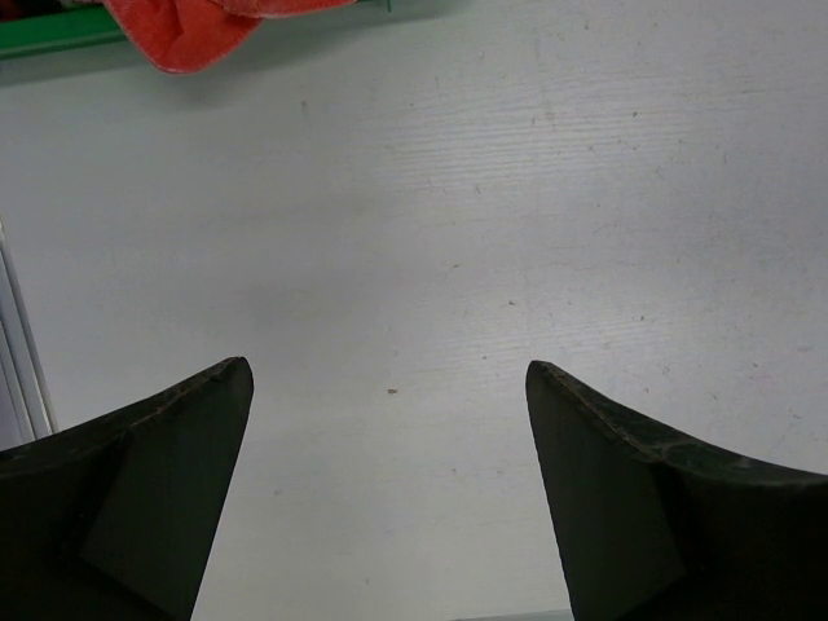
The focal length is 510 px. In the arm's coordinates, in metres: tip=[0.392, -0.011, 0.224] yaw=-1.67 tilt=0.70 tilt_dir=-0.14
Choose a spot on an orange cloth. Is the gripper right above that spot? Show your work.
Orange cloth: pixel (181, 32)
Going straight down, the gripper lands at: (389, 286)
Error right in the picture ≈ -0.097 m
Error up in the picture ≈ 0.132 m
Picture right, in the arm's axes = (cos(yaw), sin(yaw)) = (cos(-1.67), sin(-1.67)) = (-0.099, -0.995)
Picture up, in the arm's axes = (-sin(yaw), cos(yaw)) = (0.995, -0.099)
Move = error right × picture right + error up × picture up = -0.097 × (-0.099, -0.995) + 0.132 × (0.995, -0.099) = (0.141, 0.083) m
Target = tip + move = (0.392, -0.011) + (0.141, 0.083) = (0.533, 0.072) m
Distance to move = √(0.141² + 0.083²) = 0.164 m
Lined up (within 0.02 m)? 0.164 ≥ 0.02, so no
